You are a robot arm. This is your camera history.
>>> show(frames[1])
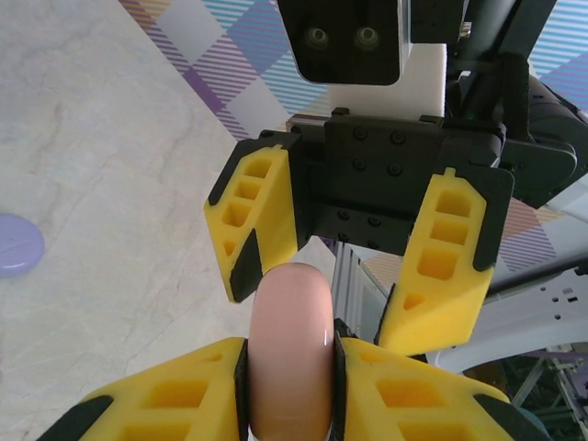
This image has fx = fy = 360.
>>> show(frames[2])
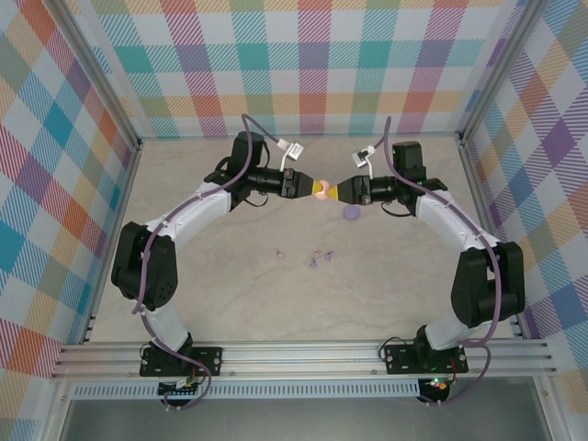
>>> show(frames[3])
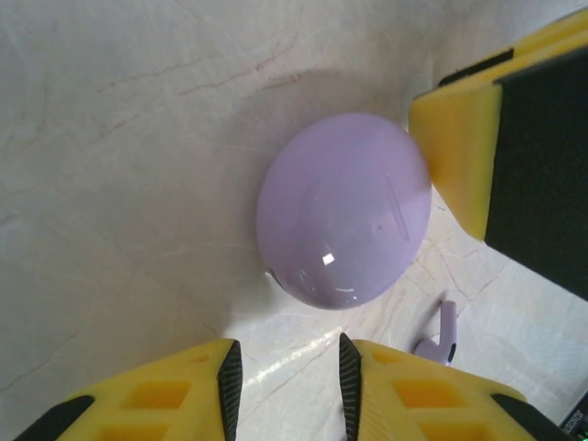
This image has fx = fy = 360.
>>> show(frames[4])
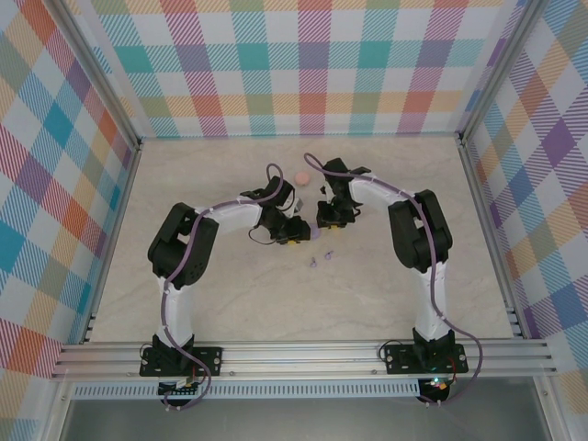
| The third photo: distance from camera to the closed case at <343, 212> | 3.1 inches |
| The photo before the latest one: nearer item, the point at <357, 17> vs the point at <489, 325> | the point at <357, 17> |
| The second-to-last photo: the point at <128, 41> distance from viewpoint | 2.5 inches |
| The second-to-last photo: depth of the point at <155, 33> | 2.6 inches |
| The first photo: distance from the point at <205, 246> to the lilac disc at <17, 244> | 8.1 inches |
